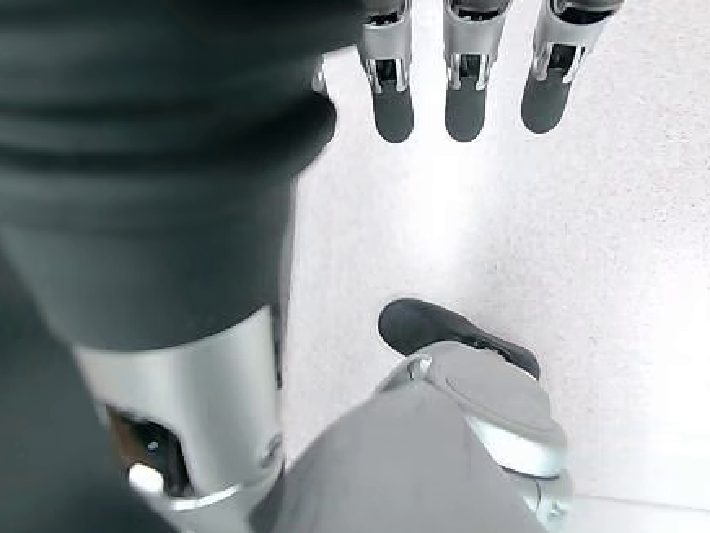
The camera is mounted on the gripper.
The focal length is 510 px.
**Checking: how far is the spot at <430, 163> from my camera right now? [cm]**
approx. 57.3 centimeters

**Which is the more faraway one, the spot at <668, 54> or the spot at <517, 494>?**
the spot at <668, 54>

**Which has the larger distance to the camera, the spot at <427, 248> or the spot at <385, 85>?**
the spot at <427, 248>

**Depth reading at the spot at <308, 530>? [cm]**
approx. 11.6 centimeters

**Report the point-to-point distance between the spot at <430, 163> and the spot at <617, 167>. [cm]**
approx. 20.2 centimeters

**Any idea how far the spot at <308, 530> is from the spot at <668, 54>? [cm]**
approx. 61.3 centimeters

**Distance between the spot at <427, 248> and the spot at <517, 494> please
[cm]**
approx. 43.3 centimeters

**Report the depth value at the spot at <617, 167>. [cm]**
approx. 53.3 centimeters

